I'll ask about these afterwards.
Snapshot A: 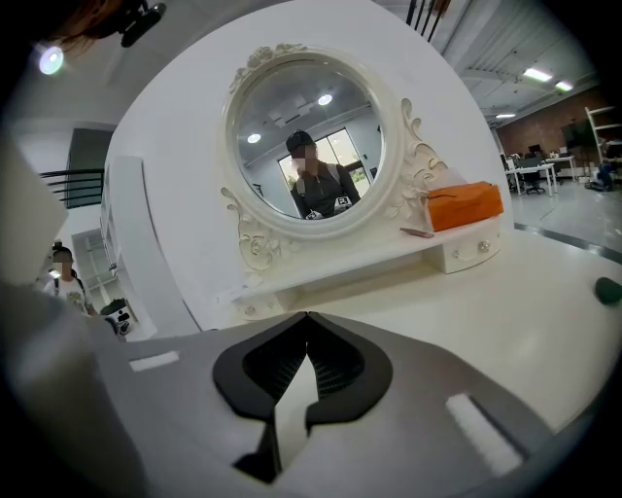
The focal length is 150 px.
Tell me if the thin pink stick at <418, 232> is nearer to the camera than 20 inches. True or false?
True
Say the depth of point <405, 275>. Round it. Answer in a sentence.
From where the picture was taken, point <405, 275> is about 12 inches away.
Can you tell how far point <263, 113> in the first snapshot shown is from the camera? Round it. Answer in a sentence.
The distance between the lens and point <263, 113> in the first snapshot shown is 15 inches.
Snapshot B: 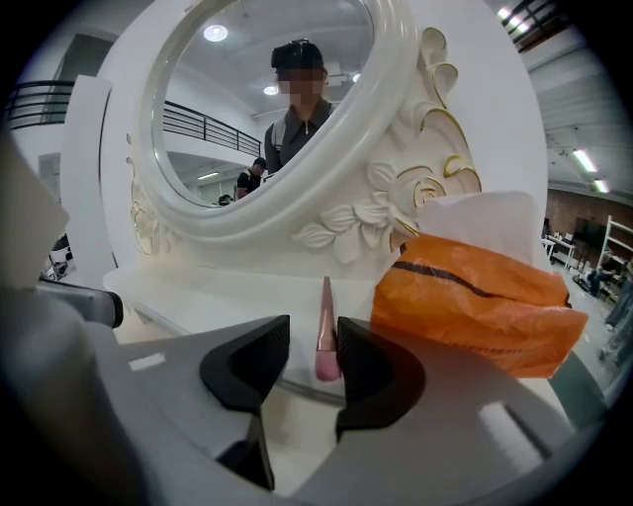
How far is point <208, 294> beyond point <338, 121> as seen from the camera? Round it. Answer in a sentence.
Seen from the camera, point <208, 294> lies further off than point <338, 121> by about 2 inches.
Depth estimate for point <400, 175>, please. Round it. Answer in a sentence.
The z-distance from the camera to point <400, 175> is 5 inches.
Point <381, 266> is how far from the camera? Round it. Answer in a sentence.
The camera's distance to point <381, 266> comes out to 6 inches.
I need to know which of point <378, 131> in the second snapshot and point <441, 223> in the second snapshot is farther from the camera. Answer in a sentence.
For point <378, 131> in the second snapshot versus point <441, 223> in the second snapshot, the deeper object is point <378, 131> in the second snapshot.
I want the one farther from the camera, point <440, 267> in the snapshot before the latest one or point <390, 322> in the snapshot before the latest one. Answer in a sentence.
Seen from the camera, of point <440, 267> in the snapshot before the latest one and point <390, 322> in the snapshot before the latest one the further one is point <440, 267> in the snapshot before the latest one.
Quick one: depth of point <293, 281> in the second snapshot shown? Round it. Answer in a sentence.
The z-distance from the camera to point <293, 281> in the second snapshot shown is 7 inches.
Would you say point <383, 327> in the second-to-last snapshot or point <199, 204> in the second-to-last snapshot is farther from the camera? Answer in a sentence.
Measured from the camera, the farther of point <383, 327> in the second-to-last snapshot and point <199, 204> in the second-to-last snapshot is point <199, 204> in the second-to-last snapshot.
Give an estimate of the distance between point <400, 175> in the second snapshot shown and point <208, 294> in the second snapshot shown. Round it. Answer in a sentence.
Measured in 3D, the distance from point <400, 175> in the second snapshot shown to point <208, 294> in the second snapshot shown is 10 inches.
